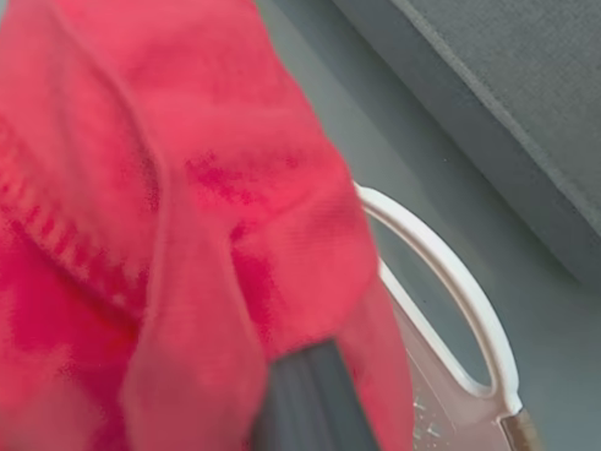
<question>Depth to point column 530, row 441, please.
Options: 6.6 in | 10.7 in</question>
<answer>10.7 in</answer>
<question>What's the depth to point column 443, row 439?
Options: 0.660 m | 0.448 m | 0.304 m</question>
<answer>0.304 m</answer>
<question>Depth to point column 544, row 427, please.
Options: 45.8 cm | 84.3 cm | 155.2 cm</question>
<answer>45.8 cm</answer>
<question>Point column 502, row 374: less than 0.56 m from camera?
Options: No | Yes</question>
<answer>Yes</answer>
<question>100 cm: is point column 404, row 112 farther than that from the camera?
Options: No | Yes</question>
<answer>No</answer>
